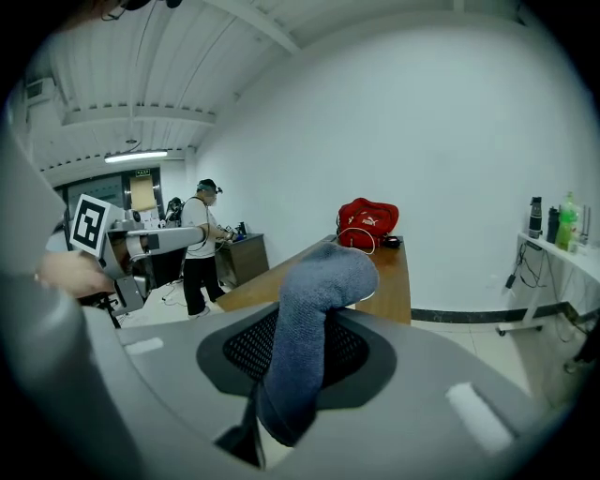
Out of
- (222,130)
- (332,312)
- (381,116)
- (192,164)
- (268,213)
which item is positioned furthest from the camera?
(192,164)

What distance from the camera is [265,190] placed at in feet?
5.135

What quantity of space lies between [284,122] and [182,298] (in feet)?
8.898

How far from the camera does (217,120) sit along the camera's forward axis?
1.898 meters

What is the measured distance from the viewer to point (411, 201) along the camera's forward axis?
2.604ft

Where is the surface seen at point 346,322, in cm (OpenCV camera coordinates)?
(2.7, 5.1, 7.4)

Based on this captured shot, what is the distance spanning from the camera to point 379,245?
0.772 metres

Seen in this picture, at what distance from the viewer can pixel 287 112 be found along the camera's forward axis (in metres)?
1.144

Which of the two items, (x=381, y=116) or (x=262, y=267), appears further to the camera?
(x=262, y=267)

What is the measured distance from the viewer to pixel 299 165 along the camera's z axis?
1229 millimetres

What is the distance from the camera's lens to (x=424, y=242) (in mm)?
796

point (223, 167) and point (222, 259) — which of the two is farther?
point (223, 167)

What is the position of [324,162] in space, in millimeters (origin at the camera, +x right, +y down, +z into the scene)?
(201, -610, 1083)

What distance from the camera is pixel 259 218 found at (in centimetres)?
175.7

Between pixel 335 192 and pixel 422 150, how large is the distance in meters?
0.700

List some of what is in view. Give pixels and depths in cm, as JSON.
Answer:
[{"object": "folded grey-blue cloth", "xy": [314, 320], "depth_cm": 7.9}]

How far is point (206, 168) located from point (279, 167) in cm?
213.3

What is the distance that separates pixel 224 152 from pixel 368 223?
2.368 m
